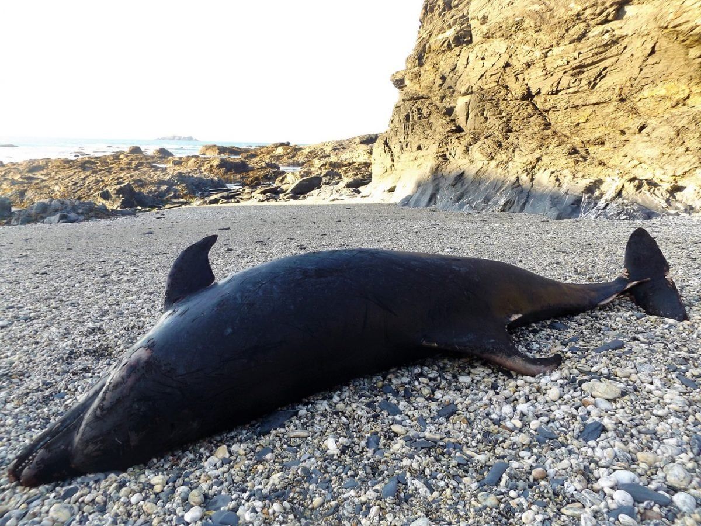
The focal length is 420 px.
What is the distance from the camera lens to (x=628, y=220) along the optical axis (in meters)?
11.1

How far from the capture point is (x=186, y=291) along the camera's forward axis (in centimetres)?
356

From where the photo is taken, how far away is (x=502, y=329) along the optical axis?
3627 millimetres

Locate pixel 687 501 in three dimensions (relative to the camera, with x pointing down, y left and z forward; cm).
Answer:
(116, -164, 203)

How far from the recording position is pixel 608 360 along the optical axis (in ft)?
11.2

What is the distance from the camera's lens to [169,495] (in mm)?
2480

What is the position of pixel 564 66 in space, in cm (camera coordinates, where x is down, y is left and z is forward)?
(-626, -680, 1327)

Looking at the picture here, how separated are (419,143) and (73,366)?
55.1 ft

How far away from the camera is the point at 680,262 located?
636 cm

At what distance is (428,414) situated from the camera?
302 centimetres

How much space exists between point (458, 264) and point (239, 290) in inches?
80.9

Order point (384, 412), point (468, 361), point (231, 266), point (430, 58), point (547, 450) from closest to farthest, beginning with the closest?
1. point (547, 450)
2. point (384, 412)
3. point (468, 361)
4. point (231, 266)
5. point (430, 58)

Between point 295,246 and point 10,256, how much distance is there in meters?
7.12

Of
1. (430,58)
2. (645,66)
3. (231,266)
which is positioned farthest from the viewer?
(430,58)

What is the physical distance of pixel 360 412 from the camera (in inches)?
121

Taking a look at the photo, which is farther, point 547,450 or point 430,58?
point 430,58

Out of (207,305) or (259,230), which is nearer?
(207,305)

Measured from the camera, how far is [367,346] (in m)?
3.27

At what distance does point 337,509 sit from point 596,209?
12.3 meters

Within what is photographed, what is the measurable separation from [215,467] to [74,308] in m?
4.53

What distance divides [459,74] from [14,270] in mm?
15979

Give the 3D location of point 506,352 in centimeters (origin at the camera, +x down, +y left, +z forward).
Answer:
(72, -125, 335)

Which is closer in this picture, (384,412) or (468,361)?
(384,412)
